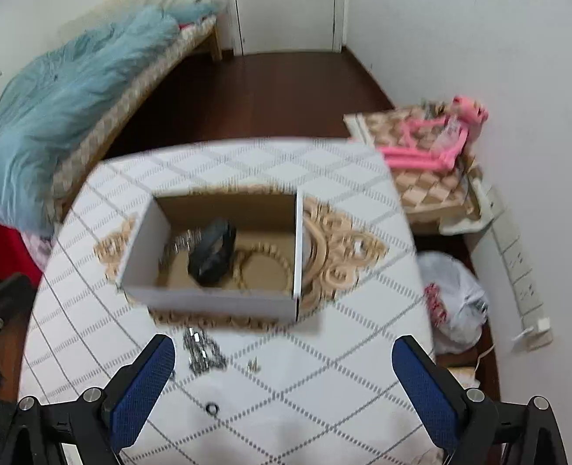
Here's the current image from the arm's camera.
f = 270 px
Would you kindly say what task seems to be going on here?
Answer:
Small items seem to be being sorted between the tabletop and a container.
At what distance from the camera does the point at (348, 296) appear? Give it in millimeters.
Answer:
286 millimeters
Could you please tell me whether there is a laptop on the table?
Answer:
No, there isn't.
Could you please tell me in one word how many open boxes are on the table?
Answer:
One
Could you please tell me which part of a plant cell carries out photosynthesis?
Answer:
The chloroplast
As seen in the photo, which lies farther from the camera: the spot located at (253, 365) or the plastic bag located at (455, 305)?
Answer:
the plastic bag
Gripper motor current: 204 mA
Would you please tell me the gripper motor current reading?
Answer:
The gripper motor current is 204 mA.
